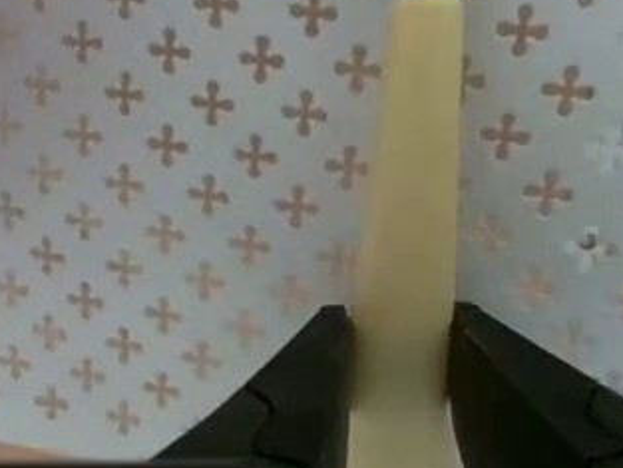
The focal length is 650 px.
extra camera distance the point at column 0, row 148 compared to the point at column 456, row 323 ... 2.1 cm
the pale yellow knife handle at column 405, row 200 distance from viewpoint ... 9.8 cm
the point at column 0, row 148 ↔ the point at column 496, row 88 distance ... 8.9 cm
farther from viewpoint the point at column 16, row 267 vs the point at column 251, row 42 ... the point at column 16, row 267
